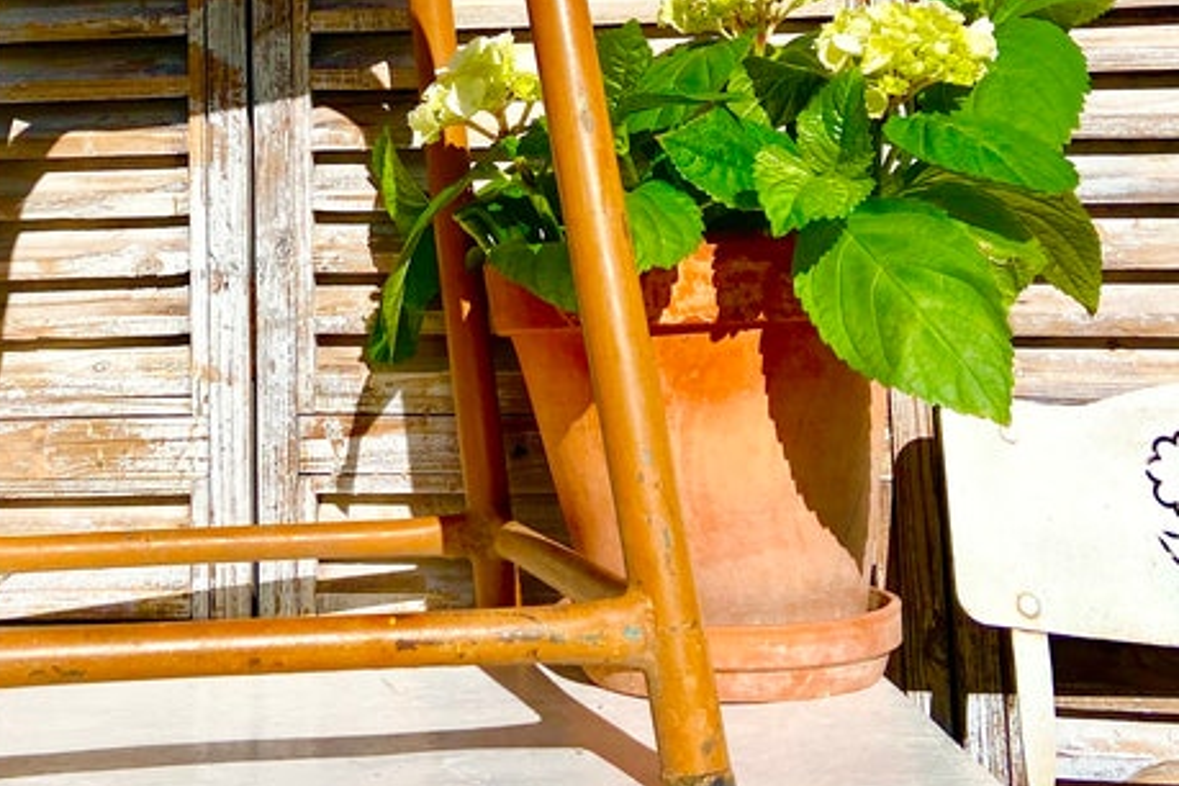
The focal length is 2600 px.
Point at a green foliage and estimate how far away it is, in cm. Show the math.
Position in the image: (807, 165)
Opposite edges: (376, 160), (1074, 170)
Size in the image = √((1074 − 376)² + (170 − 160)²) = 698 px
Real size ≈ 32.0 cm
Distance from the camera = focal length × real size ÷ size in the image = 2600 × 32.0 ÷ 698 = 119.2 cm
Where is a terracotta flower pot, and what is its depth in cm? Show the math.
Position in the image: (735, 468)
Opposite edges: (648, 278), (854, 689)
Size in the image = √((854 − 648)² + (689 − 278)²) = 460 px
Real size ≈ 21.0 cm
Distance from the camera = focal length × real size ÷ size in the image = 2600 × 21.0 ÷ 460 = 118.7 cm
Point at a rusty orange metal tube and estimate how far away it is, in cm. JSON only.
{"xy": [589, 211], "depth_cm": 106.3}
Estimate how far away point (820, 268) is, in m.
1.137
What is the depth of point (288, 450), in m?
1.436
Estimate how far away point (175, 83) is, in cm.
146.2
